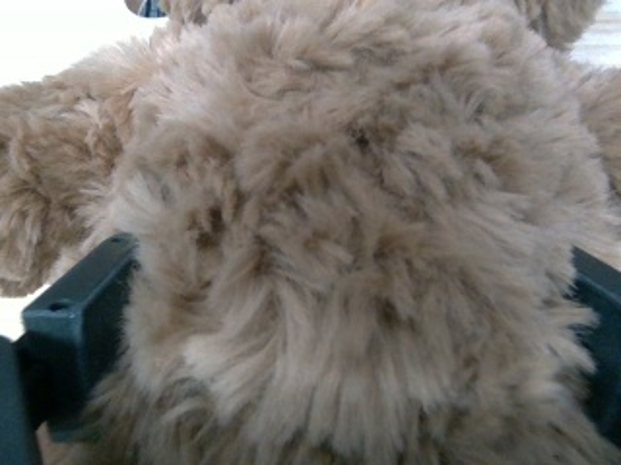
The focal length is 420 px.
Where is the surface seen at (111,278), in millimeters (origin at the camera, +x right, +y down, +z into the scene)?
(-33, 8, 68)

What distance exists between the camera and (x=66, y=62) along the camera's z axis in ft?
0.697

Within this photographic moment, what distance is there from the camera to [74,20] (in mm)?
224

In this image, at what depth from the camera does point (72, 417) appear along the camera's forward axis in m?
0.064

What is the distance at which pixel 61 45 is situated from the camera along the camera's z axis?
219mm

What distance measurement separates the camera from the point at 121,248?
3.05 inches

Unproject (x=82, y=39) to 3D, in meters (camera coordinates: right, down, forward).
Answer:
(-0.122, -0.103, 0.218)

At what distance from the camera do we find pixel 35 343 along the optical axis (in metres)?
0.061

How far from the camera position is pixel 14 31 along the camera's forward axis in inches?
9.00

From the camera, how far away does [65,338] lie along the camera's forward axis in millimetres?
60

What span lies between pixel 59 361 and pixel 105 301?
0.036 feet

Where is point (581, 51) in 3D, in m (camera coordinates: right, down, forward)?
(0.107, -0.072, 0.173)

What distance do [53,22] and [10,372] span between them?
0.798 ft

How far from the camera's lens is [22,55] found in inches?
8.69
